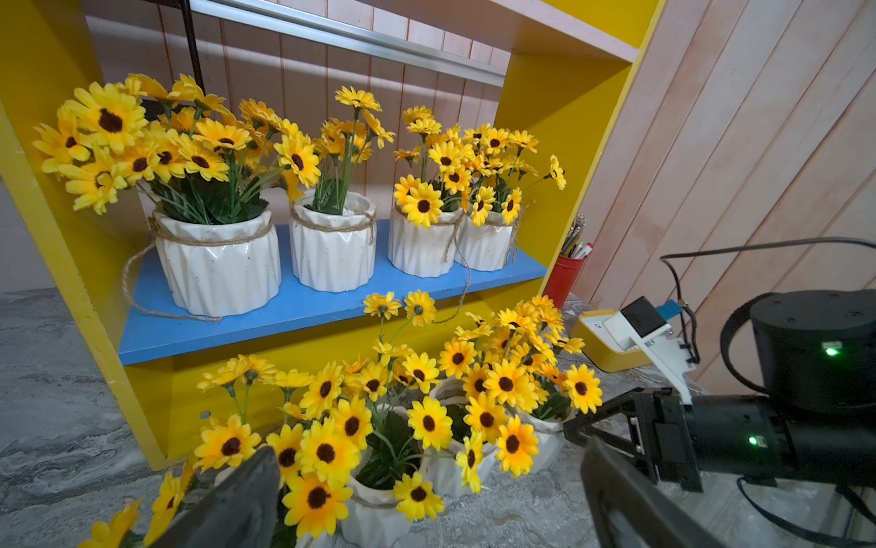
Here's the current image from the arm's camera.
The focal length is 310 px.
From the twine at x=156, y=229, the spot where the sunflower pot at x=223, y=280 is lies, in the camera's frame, 4.8 centimeters right, 3.8 centimeters down and 0.7 centimeters forward.
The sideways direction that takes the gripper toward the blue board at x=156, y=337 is left.
